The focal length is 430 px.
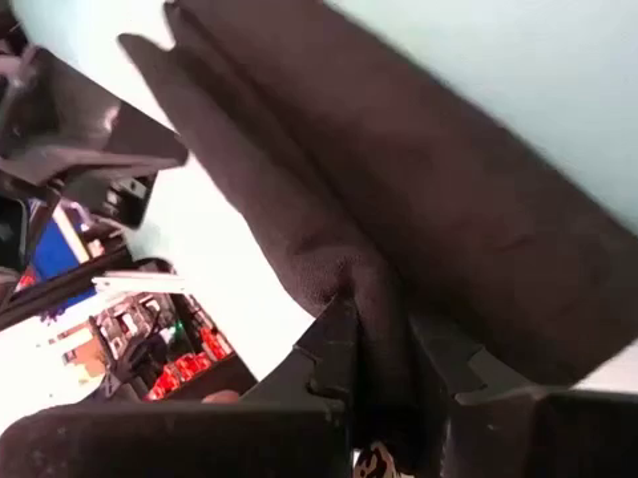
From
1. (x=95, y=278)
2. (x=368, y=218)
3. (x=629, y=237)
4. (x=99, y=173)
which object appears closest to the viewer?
(x=629, y=237)

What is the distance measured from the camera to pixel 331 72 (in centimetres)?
13.5

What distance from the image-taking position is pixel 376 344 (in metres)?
0.090

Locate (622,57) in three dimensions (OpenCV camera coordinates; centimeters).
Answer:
(5.7, -3.4, 7.8)

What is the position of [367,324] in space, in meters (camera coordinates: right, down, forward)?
(0.011, 0.019, 0.094)

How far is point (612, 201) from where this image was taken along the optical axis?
0.092 m

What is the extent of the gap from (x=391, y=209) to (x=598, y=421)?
0.092m

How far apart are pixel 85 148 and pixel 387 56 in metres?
0.155

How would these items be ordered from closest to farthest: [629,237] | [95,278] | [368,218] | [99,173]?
[629,237]
[368,218]
[99,173]
[95,278]

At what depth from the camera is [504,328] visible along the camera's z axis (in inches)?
4.13

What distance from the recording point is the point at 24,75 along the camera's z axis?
0.195 m

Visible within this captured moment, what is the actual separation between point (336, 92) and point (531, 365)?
0.095 metres

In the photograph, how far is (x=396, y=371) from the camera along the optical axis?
8.6cm

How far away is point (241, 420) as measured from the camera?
0.113 feet

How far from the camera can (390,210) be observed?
12.3cm

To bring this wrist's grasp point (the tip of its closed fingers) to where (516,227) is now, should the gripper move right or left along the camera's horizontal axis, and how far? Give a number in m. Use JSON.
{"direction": "right", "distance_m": 0.035}

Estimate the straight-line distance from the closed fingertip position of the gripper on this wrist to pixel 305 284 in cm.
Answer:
2.1

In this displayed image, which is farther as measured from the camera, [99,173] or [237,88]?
[99,173]

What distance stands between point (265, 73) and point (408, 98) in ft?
0.202

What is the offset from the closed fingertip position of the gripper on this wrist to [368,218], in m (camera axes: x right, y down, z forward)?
(0.002, -0.025, 0.018)

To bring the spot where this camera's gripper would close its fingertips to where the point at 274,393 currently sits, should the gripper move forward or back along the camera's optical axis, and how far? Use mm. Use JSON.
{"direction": "back", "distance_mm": 49}

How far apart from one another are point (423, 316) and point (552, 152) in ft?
0.163

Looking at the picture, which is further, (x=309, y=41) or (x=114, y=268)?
(x=114, y=268)

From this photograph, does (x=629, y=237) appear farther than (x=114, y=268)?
No

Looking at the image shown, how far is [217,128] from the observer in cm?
15.9

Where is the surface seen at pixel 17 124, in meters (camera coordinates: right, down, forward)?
(-0.136, -0.052, 0.196)

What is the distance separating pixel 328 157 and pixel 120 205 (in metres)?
0.195
